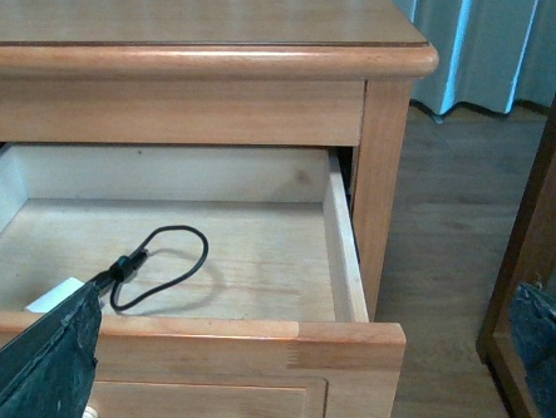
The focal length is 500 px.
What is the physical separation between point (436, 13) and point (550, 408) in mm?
1425

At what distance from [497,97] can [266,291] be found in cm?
122.2

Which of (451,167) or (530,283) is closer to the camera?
(530,283)

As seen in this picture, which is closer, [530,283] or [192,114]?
[192,114]

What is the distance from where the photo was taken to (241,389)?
286 millimetres

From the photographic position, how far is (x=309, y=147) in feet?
1.55

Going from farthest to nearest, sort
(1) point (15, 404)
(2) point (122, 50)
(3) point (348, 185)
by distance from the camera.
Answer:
(3) point (348, 185), (2) point (122, 50), (1) point (15, 404)

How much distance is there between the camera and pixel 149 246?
1.611 feet

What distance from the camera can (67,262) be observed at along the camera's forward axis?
1.536 ft

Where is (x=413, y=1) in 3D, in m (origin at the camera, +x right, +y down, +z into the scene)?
(0.359, -0.551, 1.313)

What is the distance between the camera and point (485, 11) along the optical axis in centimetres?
130.7

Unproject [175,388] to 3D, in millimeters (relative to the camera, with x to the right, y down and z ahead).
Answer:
(-59, 102, 288)

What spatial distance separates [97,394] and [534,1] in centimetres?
137.2

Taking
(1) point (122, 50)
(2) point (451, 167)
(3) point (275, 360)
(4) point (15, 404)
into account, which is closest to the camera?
(4) point (15, 404)

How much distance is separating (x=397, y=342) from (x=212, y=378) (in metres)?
0.10

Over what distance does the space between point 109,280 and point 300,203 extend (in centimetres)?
21.5

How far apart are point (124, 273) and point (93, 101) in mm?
156

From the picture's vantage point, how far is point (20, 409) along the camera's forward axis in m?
0.07

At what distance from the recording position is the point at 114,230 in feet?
1.67

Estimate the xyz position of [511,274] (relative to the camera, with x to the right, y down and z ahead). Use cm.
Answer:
(30.2, 8.4, 66.4)

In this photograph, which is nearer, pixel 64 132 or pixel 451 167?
pixel 64 132

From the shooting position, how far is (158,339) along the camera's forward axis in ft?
0.88

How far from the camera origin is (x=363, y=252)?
506mm
